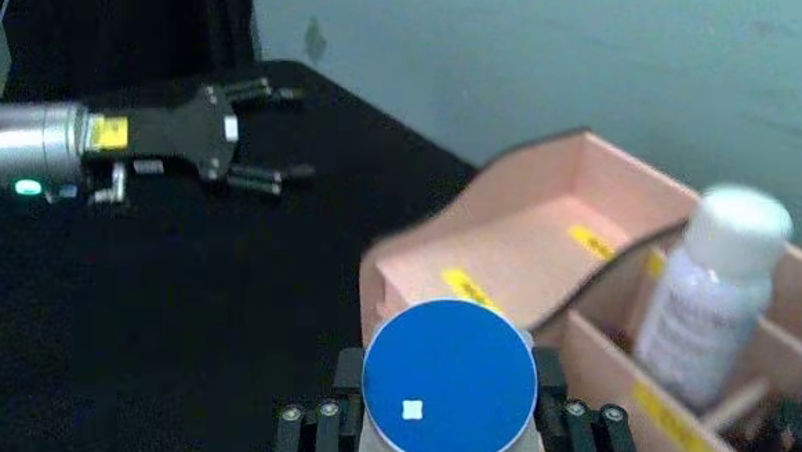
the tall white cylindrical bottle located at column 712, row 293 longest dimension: 10.1 centimetres
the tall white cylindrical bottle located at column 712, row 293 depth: 22.7 centimetres
